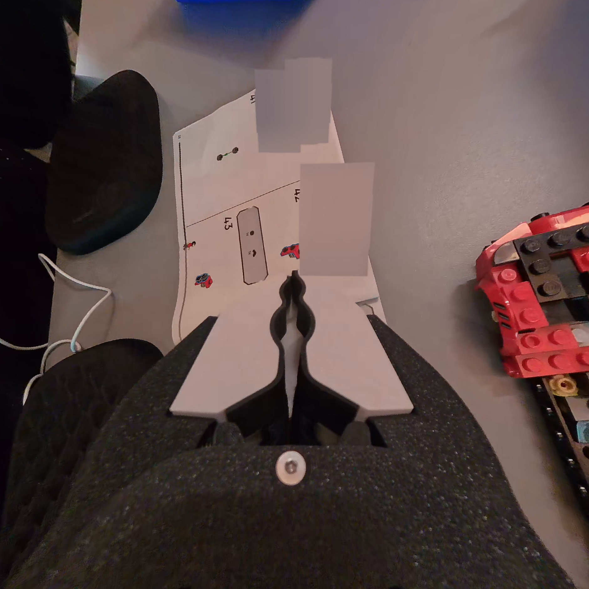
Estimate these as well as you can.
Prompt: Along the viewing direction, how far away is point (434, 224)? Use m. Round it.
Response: I'd say 0.13 m.

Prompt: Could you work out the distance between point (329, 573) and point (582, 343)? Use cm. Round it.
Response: My estimate is 11 cm.

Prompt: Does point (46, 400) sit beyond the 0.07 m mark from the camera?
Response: yep

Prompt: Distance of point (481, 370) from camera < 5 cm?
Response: nope

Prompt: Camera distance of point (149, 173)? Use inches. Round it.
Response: Roughly 8 in from the viewpoint.

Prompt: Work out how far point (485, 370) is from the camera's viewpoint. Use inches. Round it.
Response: Around 4 in.

